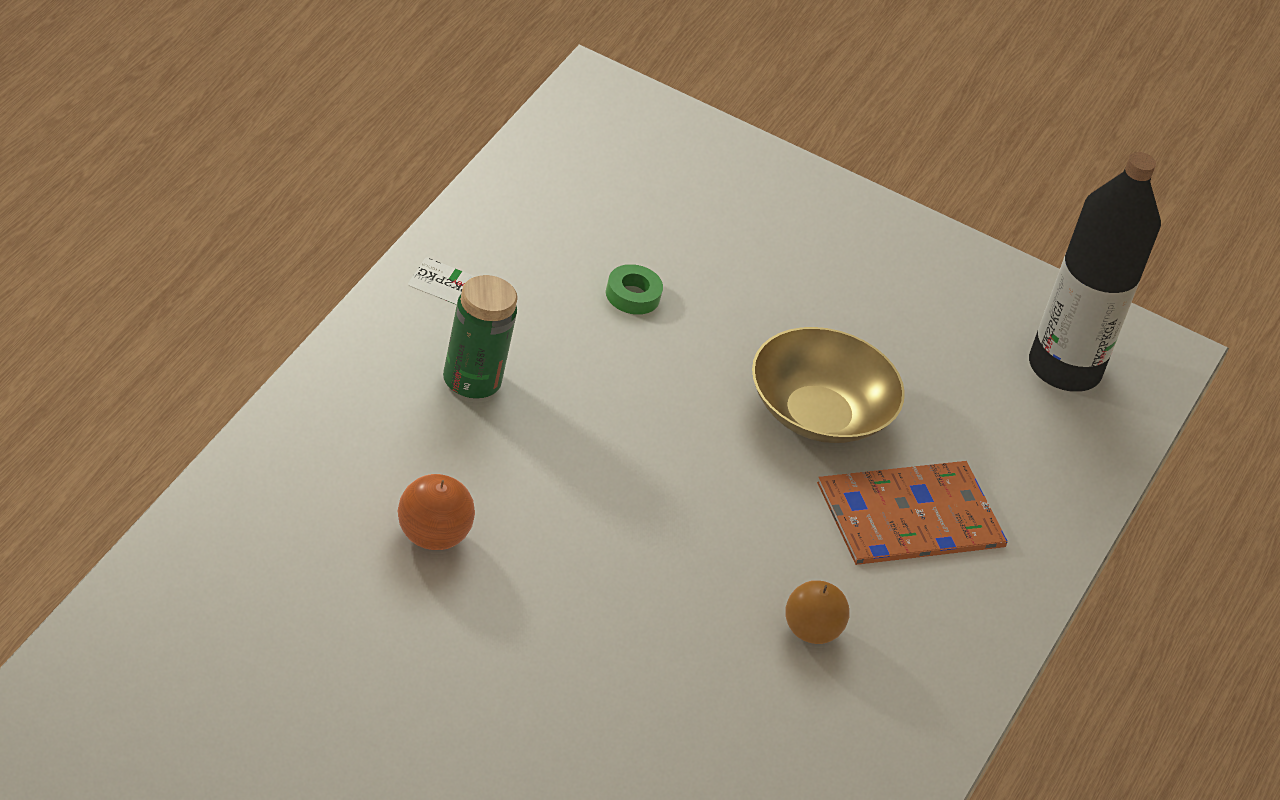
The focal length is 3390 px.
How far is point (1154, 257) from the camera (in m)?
5.48
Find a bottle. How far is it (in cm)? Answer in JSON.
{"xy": [1098, 279], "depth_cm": 374.7}
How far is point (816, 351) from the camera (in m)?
3.79
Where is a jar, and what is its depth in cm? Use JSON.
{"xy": [480, 337], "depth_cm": 360.6}
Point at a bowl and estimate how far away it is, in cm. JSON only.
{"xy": [827, 384], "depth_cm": 379.0}
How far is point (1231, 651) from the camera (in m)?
4.87
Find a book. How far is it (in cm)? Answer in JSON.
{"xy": [911, 512], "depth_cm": 366.3}
